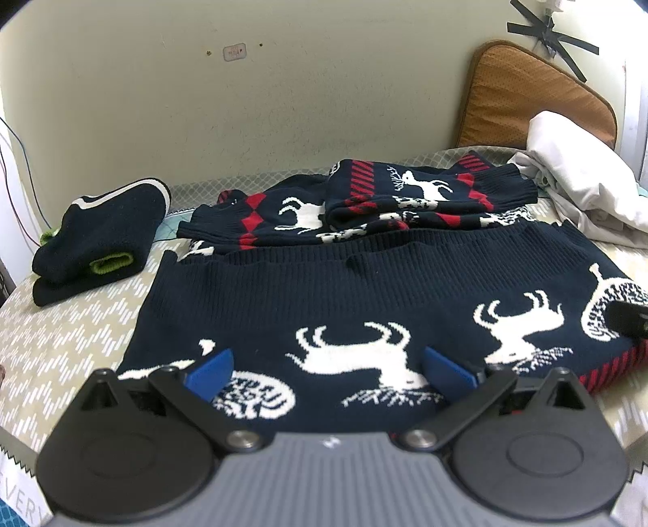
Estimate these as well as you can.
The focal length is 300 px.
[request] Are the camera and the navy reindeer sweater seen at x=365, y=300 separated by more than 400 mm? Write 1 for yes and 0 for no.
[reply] 0
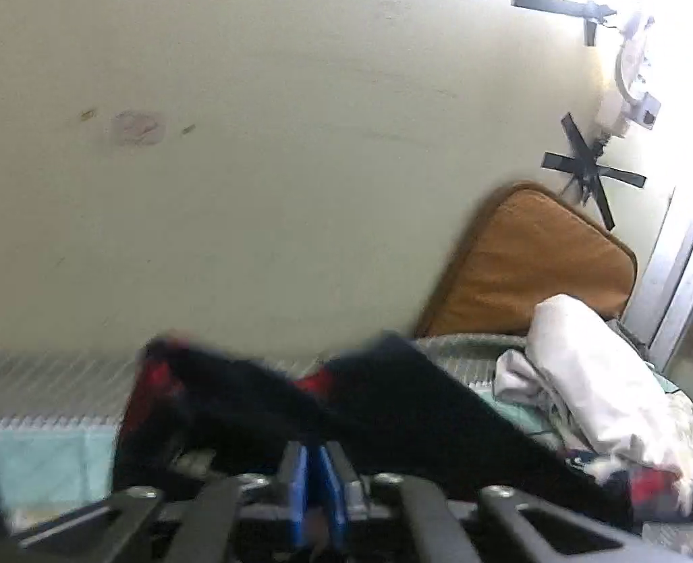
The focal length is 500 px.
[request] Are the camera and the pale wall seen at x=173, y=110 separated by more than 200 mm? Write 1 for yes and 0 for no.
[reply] 1
